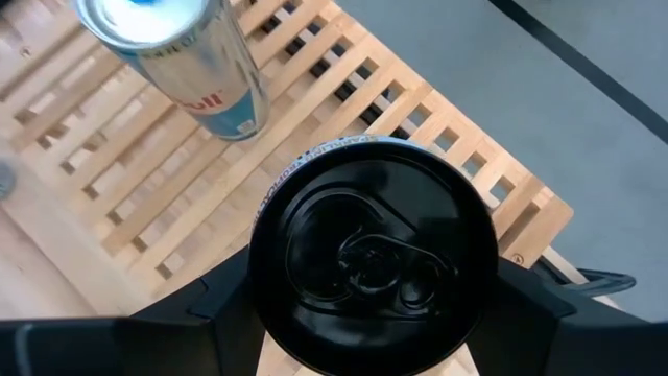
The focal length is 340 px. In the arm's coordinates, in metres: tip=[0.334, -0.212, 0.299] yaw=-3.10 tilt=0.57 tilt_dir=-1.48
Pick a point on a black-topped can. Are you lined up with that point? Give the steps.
Black-topped can: pixel (372, 251)
Spot straight below the gripper: (363, 247)
Offset right in the image ≈ 0.001 m
Offset up in the image ≈ -0.002 m
Image right, in the arm's axes = (cos(yaw), sin(yaw)) = (cos(-3.10), sin(-3.10)) = (-0.999, -0.042)
Image up, in the arm's axes = (-sin(yaw), cos(yaw)) = (0.042, -0.999)
Move = offset right × image right + offset up × image up = 0.001 × (-0.999, -0.042) + (-0.002) × (0.042, -0.999) = (-0.001, 0.002) m
Goal = tip + move = (0.334, -0.212) + (-0.001, 0.002) = (0.333, -0.210) m
Distance to move = √((-0.001)² + 0.002²) = 0.002 m
Lined up (within 0.02 m)? 0.002 < 0.02, so yes
